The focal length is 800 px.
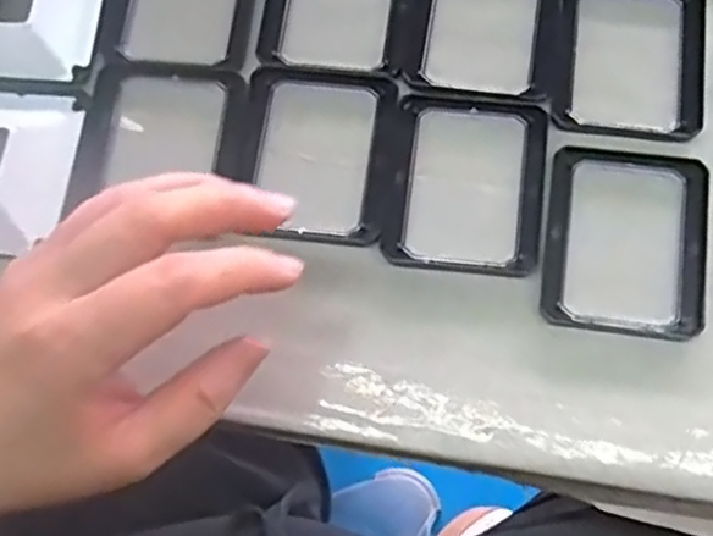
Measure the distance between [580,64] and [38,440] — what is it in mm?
265

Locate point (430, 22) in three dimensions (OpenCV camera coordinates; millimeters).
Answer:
(36, -116, 372)

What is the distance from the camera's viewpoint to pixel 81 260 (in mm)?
251

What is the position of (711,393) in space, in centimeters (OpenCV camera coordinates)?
(14.5, 5.1, 31.5)

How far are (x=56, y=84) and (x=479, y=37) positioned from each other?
0.19m

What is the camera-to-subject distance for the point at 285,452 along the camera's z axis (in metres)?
0.51

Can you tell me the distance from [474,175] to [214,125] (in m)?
0.12

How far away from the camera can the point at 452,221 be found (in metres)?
0.35

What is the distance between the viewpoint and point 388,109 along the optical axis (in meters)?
0.36

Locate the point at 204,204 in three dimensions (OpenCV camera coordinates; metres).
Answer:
(-0.046, -0.020, 0.258)

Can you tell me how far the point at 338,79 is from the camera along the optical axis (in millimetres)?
369

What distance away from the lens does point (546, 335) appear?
0.33m

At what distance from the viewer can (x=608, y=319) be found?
1.072 ft

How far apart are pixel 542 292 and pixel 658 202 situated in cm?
6.7

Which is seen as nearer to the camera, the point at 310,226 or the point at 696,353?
the point at 696,353

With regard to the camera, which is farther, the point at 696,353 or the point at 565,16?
the point at 565,16

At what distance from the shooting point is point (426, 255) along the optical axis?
0.34 m

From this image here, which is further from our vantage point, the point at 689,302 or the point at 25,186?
the point at 25,186

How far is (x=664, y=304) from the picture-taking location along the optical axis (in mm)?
328

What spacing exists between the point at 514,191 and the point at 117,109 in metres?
0.18

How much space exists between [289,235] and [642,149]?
161mm
